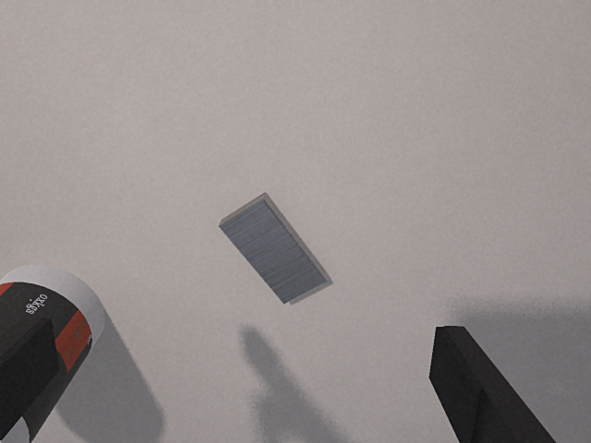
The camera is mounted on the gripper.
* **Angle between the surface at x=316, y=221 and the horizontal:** 0°
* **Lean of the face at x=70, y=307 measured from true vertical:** 1°
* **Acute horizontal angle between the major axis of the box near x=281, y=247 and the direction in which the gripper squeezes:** 54°
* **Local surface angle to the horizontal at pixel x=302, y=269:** 0°
